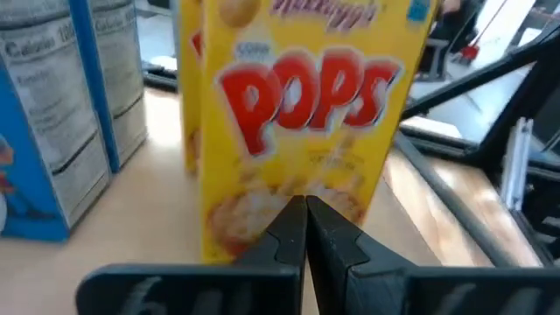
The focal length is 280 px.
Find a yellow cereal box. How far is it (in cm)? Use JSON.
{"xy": [311, 59], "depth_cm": 9.2}
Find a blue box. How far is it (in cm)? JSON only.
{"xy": [55, 174], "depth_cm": 11.1}
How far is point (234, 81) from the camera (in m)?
0.093
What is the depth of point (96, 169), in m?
0.143
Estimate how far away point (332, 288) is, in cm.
7.1
